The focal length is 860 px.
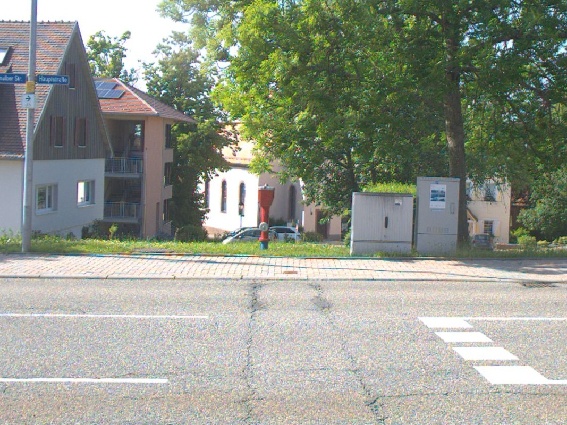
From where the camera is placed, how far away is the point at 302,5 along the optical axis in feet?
49.6

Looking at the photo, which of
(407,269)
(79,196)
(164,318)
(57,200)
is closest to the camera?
(164,318)

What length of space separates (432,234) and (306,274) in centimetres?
356

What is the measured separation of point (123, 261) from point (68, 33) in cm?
3063

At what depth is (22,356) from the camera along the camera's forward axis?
761cm

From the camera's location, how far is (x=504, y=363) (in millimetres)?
7461

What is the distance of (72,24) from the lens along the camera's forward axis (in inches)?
1695

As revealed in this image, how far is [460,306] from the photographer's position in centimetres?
1060

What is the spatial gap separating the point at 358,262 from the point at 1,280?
19.0 feet

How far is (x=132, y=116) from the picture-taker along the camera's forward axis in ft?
204

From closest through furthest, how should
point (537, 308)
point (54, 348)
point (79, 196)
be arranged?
1. point (54, 348)
2. point (537, 308)
3. point (79, 196)

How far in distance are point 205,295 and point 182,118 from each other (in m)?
64.1

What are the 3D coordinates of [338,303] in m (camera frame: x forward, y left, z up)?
(10.82, -0.70, -1.09)

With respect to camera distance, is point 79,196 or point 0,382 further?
point 79,196

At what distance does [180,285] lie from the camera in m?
12.5

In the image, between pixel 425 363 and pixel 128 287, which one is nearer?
pixel 425 363

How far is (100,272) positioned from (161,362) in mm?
6421

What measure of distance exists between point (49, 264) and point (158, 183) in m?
53.2

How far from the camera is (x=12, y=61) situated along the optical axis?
138 feet

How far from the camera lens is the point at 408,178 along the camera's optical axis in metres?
27.8

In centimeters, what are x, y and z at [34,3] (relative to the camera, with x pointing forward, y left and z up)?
(1517, 434, 348)

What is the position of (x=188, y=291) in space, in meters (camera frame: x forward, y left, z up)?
(11.81, 1.29, -1.02)

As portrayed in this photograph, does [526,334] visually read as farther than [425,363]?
Yes
